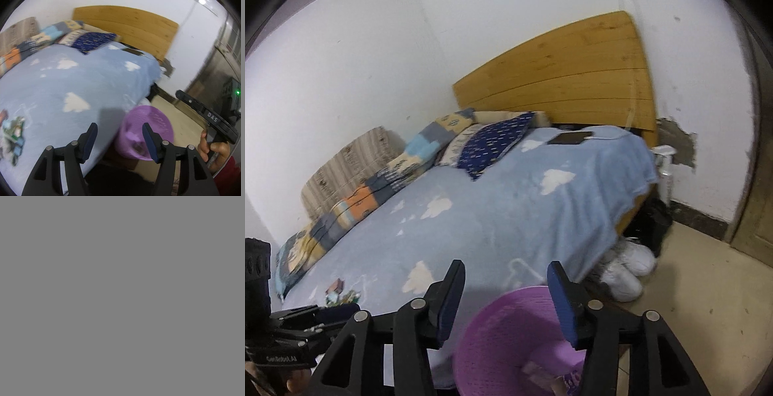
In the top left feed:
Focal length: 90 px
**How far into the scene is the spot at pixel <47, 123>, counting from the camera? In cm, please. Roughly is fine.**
23 cm

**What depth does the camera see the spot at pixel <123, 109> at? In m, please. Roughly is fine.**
0.36 m

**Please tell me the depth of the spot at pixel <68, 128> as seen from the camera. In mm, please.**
242 mm

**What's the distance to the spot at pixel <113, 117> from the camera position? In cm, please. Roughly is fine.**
32 cm

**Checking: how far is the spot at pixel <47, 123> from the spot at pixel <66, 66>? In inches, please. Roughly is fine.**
13 in

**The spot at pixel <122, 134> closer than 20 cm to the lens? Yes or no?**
no

